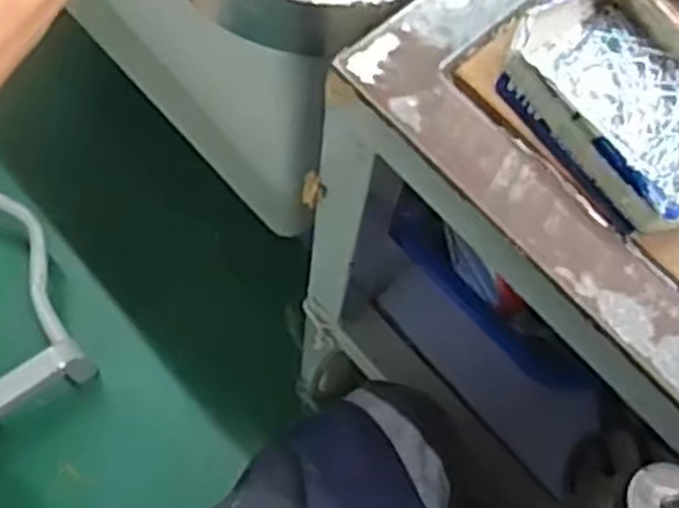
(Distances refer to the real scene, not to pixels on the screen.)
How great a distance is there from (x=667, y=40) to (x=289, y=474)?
0.35m

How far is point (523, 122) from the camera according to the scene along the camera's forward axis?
0.42 metres

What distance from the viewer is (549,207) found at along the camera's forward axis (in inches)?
16.16

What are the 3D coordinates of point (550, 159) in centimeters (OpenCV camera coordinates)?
(10.3, -4.7, 42.3)

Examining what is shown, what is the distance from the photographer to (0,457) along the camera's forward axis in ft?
3.53

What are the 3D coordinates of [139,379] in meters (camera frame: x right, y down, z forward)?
(-0.267, 0.166, 1.131)

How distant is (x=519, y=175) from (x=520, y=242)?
3.3 centimetres

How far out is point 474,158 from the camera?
16.42 inches

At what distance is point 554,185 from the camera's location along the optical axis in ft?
1.36

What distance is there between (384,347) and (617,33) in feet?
1.35

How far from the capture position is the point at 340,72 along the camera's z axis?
43.2 centimetres

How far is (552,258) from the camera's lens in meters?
0.40

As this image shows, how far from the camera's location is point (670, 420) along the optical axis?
0.39m

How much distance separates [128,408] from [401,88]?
0.81m

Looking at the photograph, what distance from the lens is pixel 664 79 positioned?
1.405ft

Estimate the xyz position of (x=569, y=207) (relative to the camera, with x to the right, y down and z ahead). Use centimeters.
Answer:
(11.0, -2.3, 41.3)
